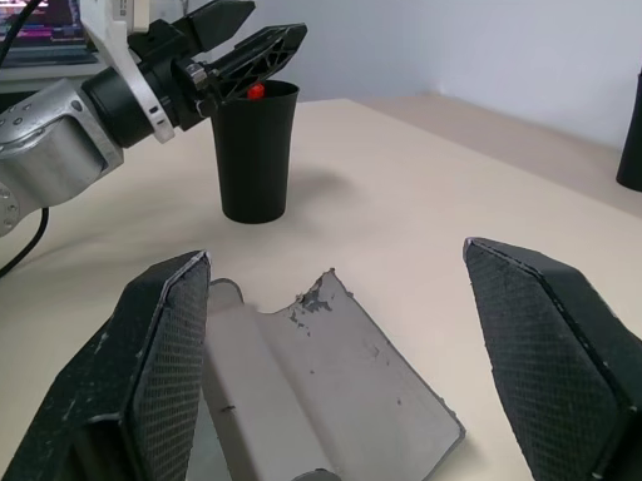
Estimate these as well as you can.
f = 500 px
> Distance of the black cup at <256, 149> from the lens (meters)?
0.403 m
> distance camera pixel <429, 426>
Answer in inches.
9.1 in
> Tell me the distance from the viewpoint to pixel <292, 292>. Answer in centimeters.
35.2 cm
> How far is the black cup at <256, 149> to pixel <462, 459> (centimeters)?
26.9 cm
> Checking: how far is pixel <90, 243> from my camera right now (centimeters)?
39.4 cm
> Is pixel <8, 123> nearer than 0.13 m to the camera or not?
no
